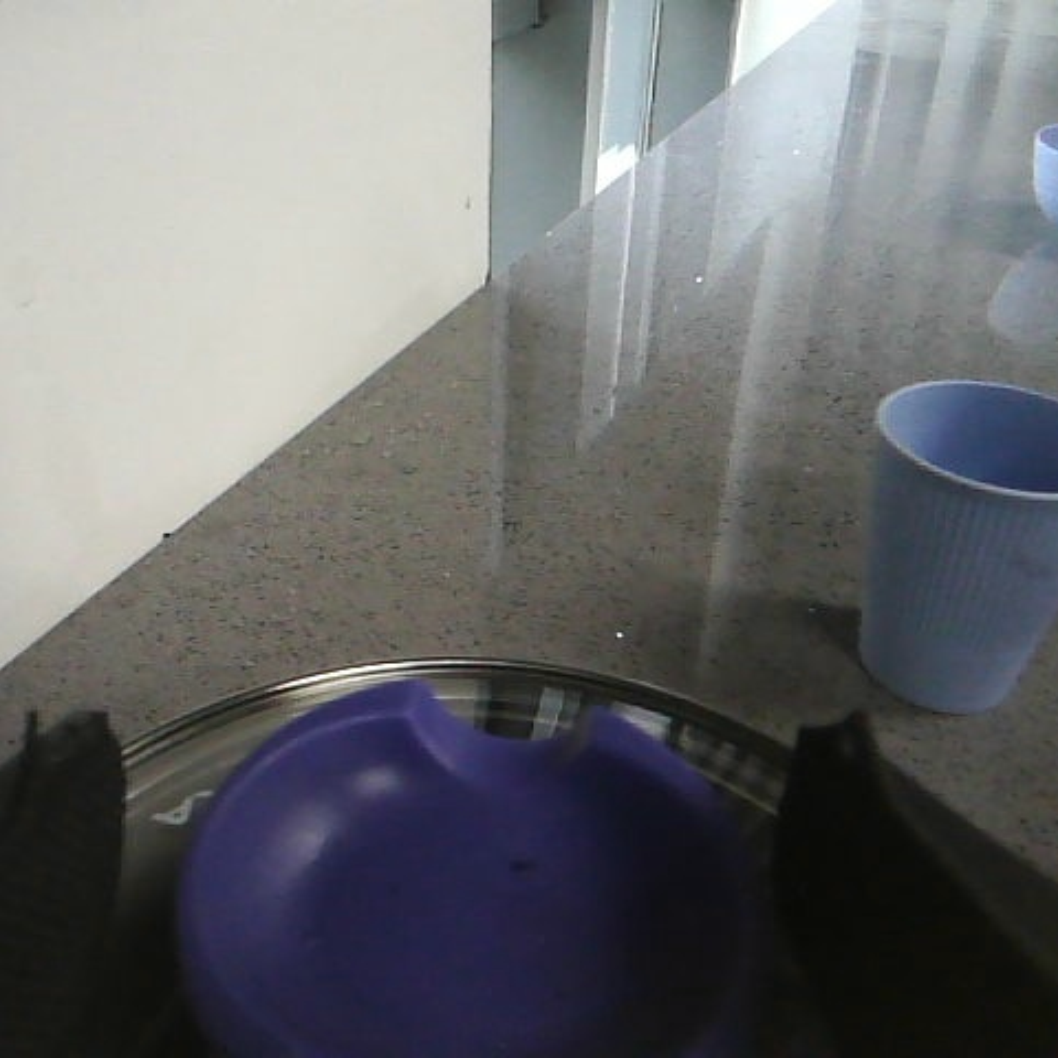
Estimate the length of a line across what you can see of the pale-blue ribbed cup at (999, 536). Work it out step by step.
Real size ≈ 12.2 cm
Edge pixels: (986, 708), (1011, 385)
Apparent size = √((1011 - 986)² + (708 - 385)²) = 324 px
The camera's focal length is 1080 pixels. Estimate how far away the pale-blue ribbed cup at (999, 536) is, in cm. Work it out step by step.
Distance = focal length × real size / apparent size = 1080 × 12.2 / 324 = 40.7 cm
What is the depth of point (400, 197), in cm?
63.9
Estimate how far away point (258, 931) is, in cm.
12.4
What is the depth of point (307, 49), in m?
0.519
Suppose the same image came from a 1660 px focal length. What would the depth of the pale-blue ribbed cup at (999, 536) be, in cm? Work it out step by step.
Distance = focal length × real size / apparent size = 1660 × 12.2 / 324 = 62.5 cm
